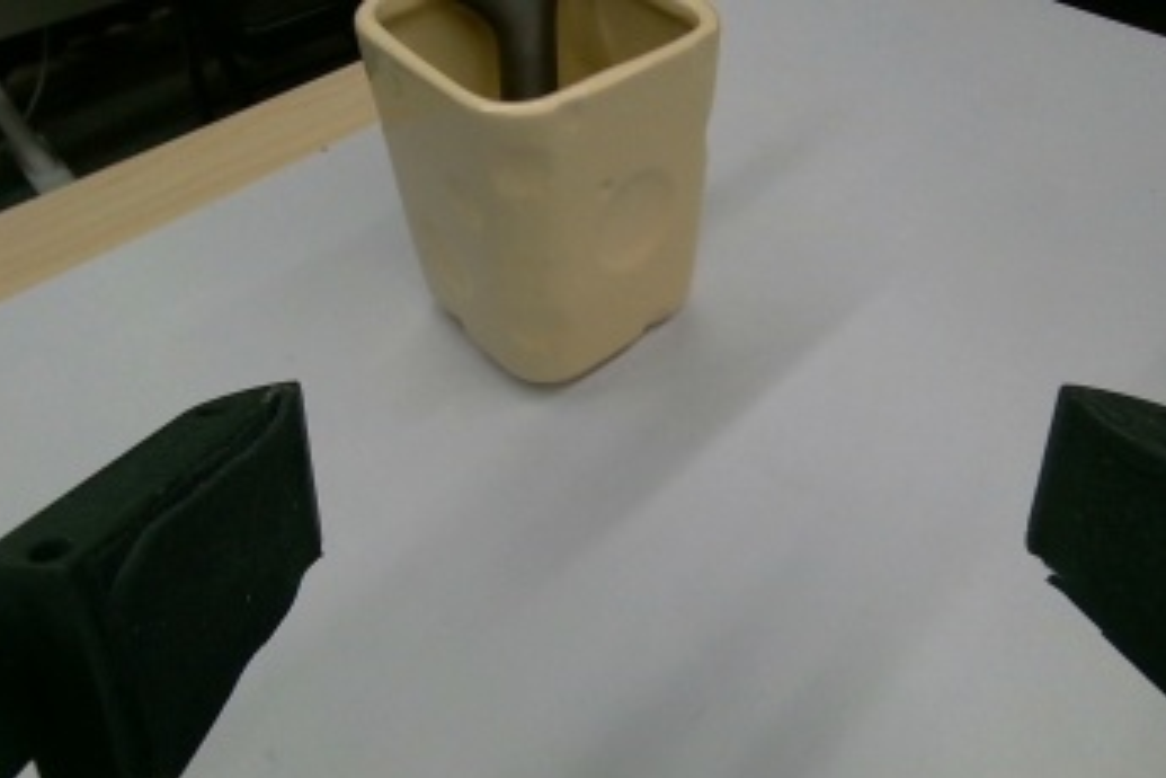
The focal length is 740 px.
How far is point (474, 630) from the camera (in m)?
0.207
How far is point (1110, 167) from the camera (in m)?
0.343
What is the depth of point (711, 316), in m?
0.283
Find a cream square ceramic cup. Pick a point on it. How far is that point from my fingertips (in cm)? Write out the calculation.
Where the fingertips would meet: pixel (687, 419), depth: about 11.2 cm
Cream square ceramic cup: pixel (552, 187), depth: about 18.8 cm
Forward = object depth - fingertip depth = 18.8 - 11.2 = 7.6 cm
Right of the fingertips: about -2.8 cm
Down from the fingertips: about -5.8 cm
Total distance = sqrt(forward^2 + right^2 + down^2) = sqrt(7.6^2 + (-2.8)^2 + (-5.8)^2) = 10.0 cm
